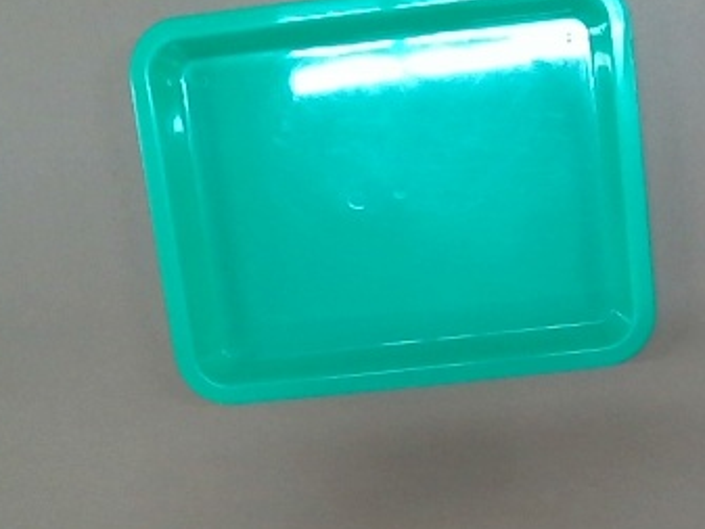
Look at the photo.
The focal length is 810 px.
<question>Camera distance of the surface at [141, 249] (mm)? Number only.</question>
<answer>614</answer>
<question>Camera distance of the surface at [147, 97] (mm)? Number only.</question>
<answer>563</answer>
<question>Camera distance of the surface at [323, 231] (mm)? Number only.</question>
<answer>586</answer>
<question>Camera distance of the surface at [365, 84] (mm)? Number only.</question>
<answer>566</answer>
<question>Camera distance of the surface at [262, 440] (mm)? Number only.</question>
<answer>620</answer>
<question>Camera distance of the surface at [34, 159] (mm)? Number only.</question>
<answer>617</answer>
